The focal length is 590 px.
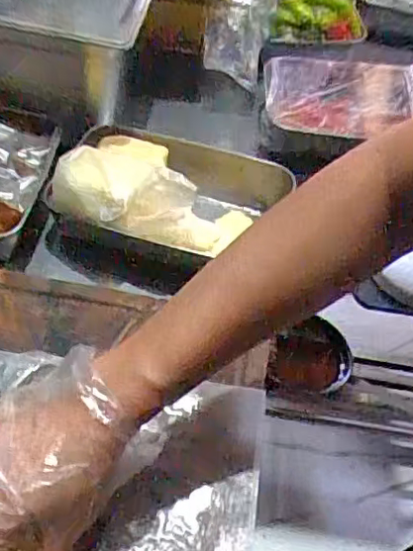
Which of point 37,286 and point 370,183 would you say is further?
point 37,286

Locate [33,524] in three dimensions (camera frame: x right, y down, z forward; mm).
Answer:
(-94, 135, 302)

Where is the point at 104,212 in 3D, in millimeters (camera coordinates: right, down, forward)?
(-92, -56, 535)

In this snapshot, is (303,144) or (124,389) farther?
(303,144)

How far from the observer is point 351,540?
4.045 ft

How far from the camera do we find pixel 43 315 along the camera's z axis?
0.486 metres

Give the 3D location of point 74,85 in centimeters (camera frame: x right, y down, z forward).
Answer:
(-13.9, -19.7, 63.7)

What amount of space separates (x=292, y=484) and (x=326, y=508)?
0.289 ft

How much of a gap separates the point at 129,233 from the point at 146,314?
0.285ft

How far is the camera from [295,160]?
2.372 ft

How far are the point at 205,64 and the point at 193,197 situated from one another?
0.271m

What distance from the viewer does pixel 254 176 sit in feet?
2.168

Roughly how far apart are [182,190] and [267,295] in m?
0.236

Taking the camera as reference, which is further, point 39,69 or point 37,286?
point 39,69

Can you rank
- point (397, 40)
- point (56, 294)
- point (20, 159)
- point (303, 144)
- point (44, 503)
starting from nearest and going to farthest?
point (44, 503)
point (56, 294)
point (20, 159)
point (303, 144)
point (397, 40)

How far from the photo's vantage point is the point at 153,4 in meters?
0.732

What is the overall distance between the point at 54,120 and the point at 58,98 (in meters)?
0.032

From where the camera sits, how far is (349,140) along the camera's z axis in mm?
695

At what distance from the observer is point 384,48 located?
2.979ft

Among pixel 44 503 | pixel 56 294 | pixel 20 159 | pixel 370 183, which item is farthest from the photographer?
pixel 20 159

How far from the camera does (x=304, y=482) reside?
4.310 feet

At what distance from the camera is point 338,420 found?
1.188 m

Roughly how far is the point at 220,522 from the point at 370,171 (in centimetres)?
23.9
